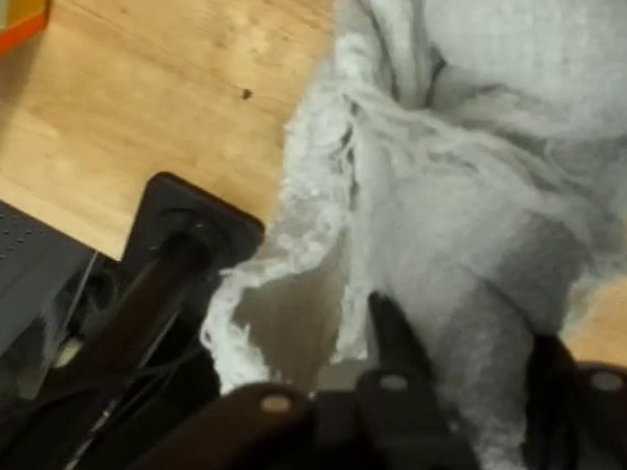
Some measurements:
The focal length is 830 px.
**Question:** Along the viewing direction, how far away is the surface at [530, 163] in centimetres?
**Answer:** Approximately 14.7 centimetres.

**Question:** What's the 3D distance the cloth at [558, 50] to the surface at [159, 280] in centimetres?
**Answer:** About 33.3 centimetres apart.

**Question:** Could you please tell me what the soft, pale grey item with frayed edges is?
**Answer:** A frayed cloth

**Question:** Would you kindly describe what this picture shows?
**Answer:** A dark gripper is at a crumpled, frayed grey-white cloth on a light wooden surface, with black equipment at the left and a yellow and orange object in the top-left corner.

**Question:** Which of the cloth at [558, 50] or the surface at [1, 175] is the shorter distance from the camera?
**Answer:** The cloth at [558, 50] is nearer.

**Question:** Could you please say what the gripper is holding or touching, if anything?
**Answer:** The gripper appears to be touching the crumpled grey-white cloth.

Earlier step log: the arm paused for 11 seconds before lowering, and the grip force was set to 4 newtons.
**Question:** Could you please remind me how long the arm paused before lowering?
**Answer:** The arm paused for 11 seconds before lowering.

